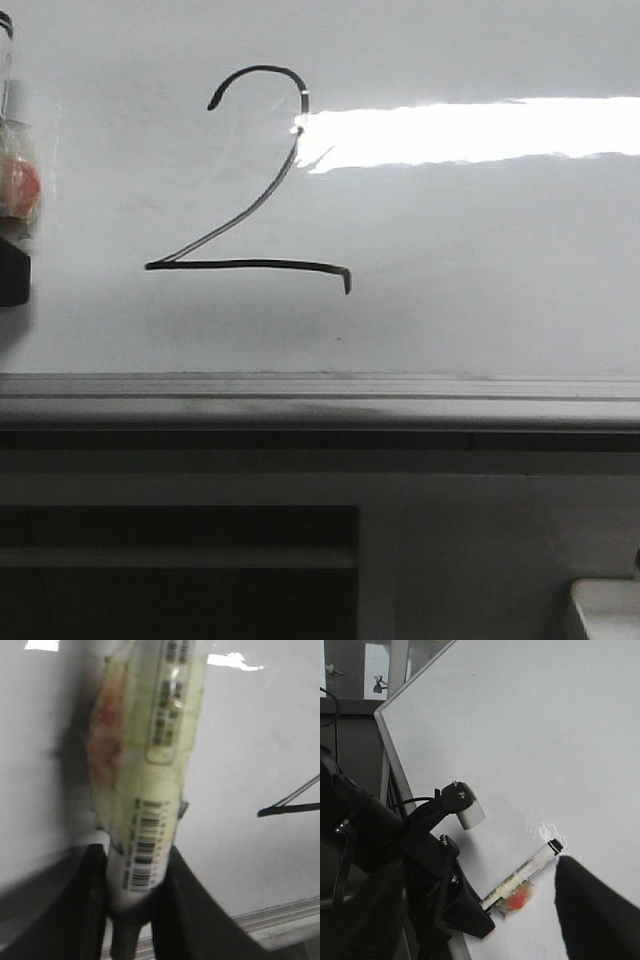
How far sideways must you move the gripper to be aligned with the taped marker at (160, 733)? Answer: Right by 0.2 inches
